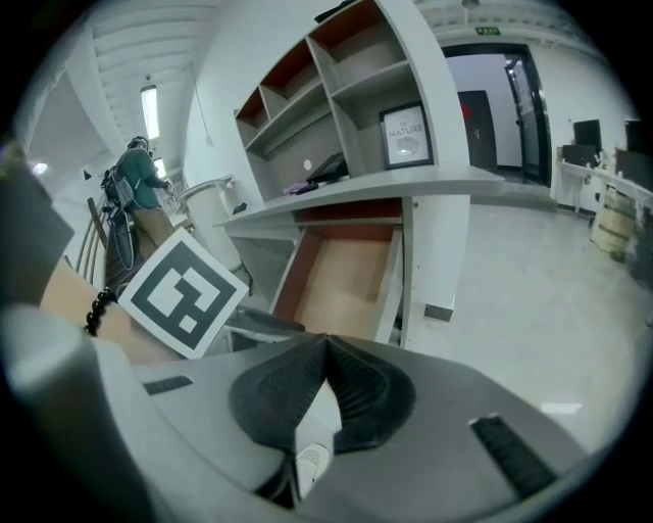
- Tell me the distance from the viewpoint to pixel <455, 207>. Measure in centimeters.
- The camera is separated from pixel <455, 207> by 41.0 cm.
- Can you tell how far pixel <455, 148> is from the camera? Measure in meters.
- In camera coordinates, pixel <455, 148> has a depth of 0.319 m.
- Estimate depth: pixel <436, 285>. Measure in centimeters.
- The depth of pixel <436, 285> is 59.4 cm.
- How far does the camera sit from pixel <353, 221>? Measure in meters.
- The depth of pixel <353, 221> is 0.212 m.
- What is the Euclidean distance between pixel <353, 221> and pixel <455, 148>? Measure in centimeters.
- Between pixel <353, 221> and pixel <455, 148>, the distance is 45.1 cm.
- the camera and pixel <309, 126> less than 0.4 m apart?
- No
